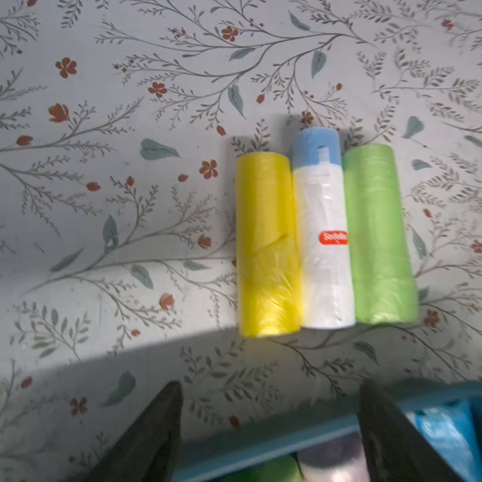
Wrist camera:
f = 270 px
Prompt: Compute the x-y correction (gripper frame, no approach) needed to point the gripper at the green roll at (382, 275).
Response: Right: 85 mm, then down: 24 mm.

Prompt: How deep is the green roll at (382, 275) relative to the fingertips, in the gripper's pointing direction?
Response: 105 mm.

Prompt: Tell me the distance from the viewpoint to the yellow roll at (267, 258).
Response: 191 mm.

